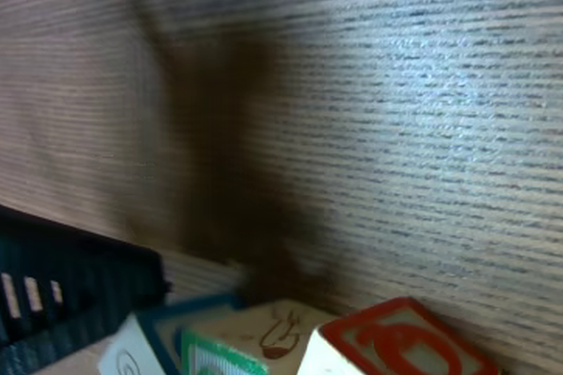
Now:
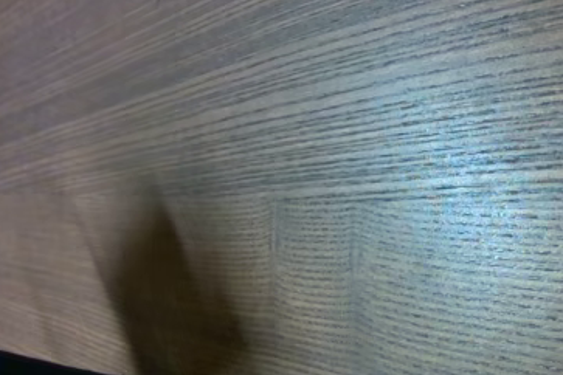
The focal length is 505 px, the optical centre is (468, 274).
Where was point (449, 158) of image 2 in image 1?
out of view
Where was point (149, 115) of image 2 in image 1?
out of view
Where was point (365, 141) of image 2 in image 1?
out of view
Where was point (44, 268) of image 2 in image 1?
out of view
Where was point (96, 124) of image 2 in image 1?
out of view
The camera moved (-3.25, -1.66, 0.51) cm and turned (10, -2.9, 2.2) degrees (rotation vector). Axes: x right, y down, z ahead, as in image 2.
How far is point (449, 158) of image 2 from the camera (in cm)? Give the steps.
Same point in image 1: out of view, so can't triangulate
Depth by eye: about 12.5 cm
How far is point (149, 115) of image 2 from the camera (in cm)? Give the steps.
Same point in image 1: out of view, so can't triangulate
Depth by eye: about 19.9 cm
